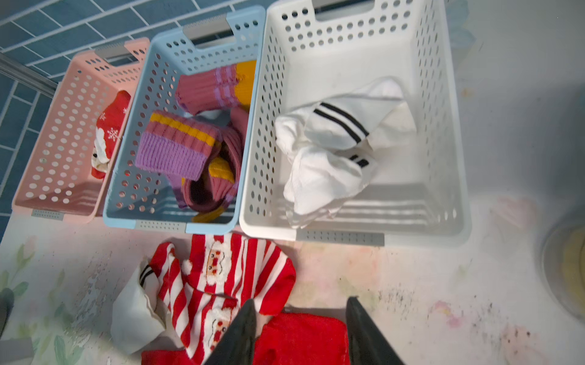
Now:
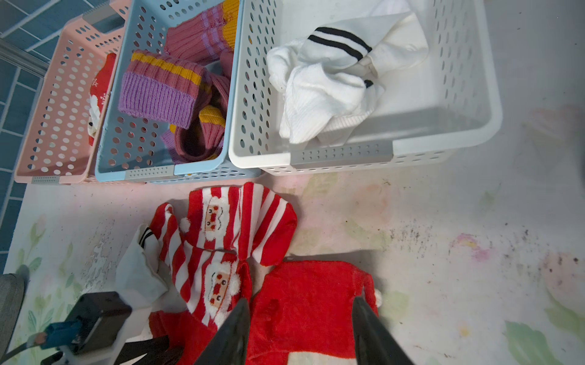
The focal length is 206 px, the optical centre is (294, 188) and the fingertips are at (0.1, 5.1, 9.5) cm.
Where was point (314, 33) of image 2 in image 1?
[319, 107]
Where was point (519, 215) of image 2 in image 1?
[486, 290]
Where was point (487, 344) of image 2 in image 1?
out of view
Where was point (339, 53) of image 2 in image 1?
[341, 131]
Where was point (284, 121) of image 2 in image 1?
[289, 186]
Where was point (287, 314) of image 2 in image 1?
out of view
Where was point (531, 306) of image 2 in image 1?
out of view
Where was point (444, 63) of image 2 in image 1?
[429, 151]
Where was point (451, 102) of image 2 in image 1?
[433, 189]
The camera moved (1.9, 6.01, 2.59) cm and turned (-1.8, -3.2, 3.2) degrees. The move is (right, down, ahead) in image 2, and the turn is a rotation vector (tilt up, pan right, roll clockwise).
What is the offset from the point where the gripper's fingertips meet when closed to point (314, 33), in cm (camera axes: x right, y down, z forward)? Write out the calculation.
In image 1: (319, 107)
Lens distortion: small
Corrected for the turn = (319, 107) rotated by (1.8, 3.2, -3.2) degrees = (326, 97)
Parallax in y = 97 − 33 = 64 px
Pixels from centre = 97 − 188 = -91 px
Depth = (focal length × move down − pixels from centre × move ahead) ÷ parallax = (206 × 6.01 − (-91) × 2.59) ÷ 64 = (1238.06 − (-235.69)) ÷ 64 = 1473.75 ÷ 64 = 23.0 cm
Right of the camera ≈ 2.2 cm
Down from the camera ≈ -16.3 cm
From the fingertips = (right, down, depth) − fingertips = (2.2, -16.3, 23.0) − (0.1, 5.1, 9.5) = (2.1, -21.4, 13.5) cm
Is that point where the fingertips would close? no
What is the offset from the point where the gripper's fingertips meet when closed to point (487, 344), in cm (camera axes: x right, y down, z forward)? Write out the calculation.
In image 1: out of view, so can't triangulate
Depth ≈ 17.5 cm
Right of the camera ≈ 16.4 cm
Down from the camera ≈ 12.4 cm
From the fingertips = (right, down, depth) − fingertips = (16.4, 12.4, 17.5) − (0.1, 5.1, 9.5) = (16.3, 7.3, 8.0) cm
Is that point where the fingertips would close? no
